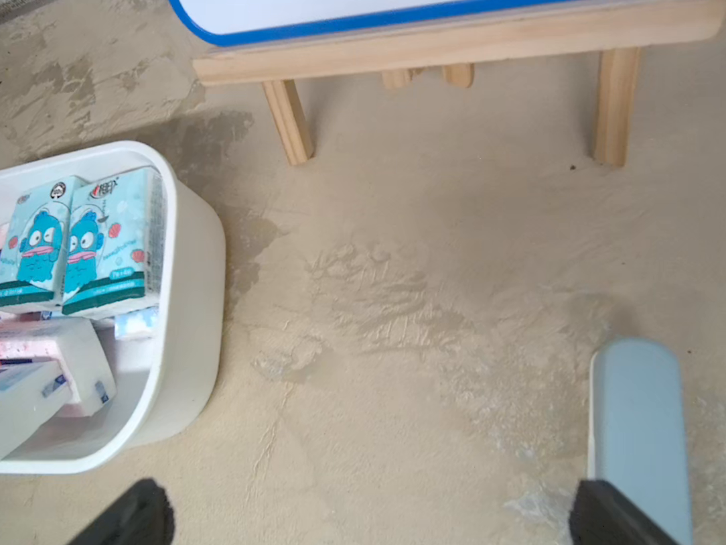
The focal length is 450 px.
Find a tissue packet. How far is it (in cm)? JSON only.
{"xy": [26, 282], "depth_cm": 26.8}
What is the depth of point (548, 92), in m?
0.258
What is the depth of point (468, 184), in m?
0.259
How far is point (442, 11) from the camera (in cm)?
18.9
